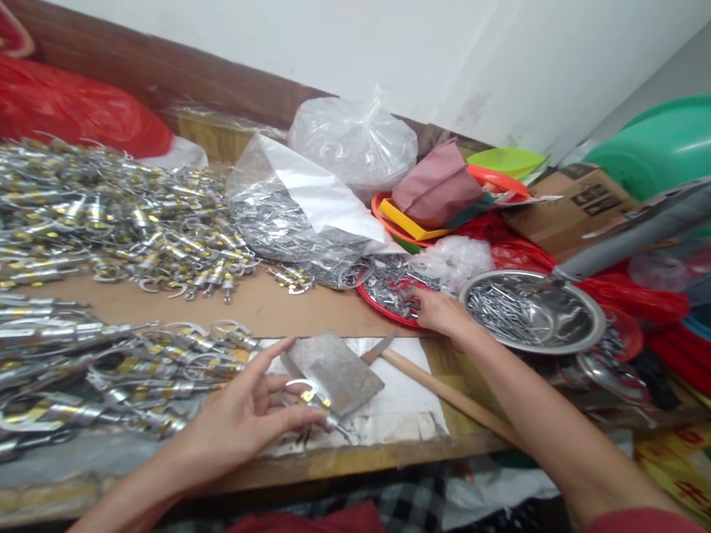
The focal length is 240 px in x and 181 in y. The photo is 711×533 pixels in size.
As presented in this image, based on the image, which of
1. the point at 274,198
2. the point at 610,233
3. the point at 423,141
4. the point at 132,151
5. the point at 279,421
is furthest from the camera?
the point at 423,141

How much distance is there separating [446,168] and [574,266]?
280mm

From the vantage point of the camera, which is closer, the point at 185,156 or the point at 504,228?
the point at 504,228

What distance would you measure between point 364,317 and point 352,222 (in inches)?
8.61

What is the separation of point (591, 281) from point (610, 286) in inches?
1.21

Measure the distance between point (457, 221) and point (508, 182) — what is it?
0.14 m

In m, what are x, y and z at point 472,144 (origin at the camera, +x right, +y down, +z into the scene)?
(0.297, -0.410, 0.590)

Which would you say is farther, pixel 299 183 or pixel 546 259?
pixel 546 259

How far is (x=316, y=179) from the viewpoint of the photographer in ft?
1.48

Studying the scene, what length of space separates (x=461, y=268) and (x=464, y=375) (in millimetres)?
250

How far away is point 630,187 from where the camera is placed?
0.39m

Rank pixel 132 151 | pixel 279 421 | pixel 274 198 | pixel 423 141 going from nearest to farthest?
pixel 279 421
pixel 274 198
pixel 132 151
pixel 423 141

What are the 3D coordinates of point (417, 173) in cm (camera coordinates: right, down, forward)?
(12.1, -24.1, 45.4)

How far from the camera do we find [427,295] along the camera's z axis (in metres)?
0.35

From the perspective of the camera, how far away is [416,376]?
1.031ft

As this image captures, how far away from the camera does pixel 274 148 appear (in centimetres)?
39.2

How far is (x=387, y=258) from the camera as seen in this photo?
0.49 meters

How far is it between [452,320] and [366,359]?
0.445ft

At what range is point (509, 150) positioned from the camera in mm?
600

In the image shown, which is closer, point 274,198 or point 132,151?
point 274,198

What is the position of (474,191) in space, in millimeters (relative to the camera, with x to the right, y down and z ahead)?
(200, -168, 389)

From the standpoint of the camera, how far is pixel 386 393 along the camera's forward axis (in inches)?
11.67

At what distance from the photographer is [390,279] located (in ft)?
1.55
